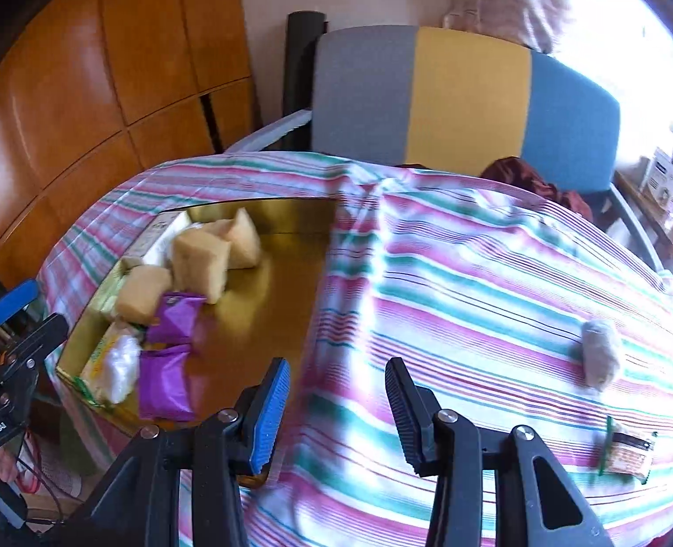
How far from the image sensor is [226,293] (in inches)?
10.93

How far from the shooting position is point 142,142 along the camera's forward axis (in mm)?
744

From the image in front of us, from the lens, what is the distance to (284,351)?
8.89 inches

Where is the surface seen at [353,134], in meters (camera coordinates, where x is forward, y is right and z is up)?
(0.892, 0.062, 0.507)

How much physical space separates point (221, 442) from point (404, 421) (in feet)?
0.203

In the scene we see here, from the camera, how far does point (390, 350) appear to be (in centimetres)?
21.9

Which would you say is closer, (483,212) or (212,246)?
(212,246)

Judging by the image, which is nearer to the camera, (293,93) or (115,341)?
(115,341)

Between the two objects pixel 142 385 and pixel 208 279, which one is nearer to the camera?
pixel 142 385

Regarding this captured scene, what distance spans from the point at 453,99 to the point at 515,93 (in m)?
0.211

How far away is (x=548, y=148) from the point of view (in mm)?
586

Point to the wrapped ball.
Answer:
(600,354)

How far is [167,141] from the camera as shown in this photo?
2.790 ft

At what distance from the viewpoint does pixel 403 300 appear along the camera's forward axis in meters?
0.254

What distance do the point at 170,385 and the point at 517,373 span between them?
30.1cm

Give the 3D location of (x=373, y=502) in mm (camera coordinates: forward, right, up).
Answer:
(131, 25, -152)

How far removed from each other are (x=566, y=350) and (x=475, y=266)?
147mm

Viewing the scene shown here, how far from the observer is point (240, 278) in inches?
11.48
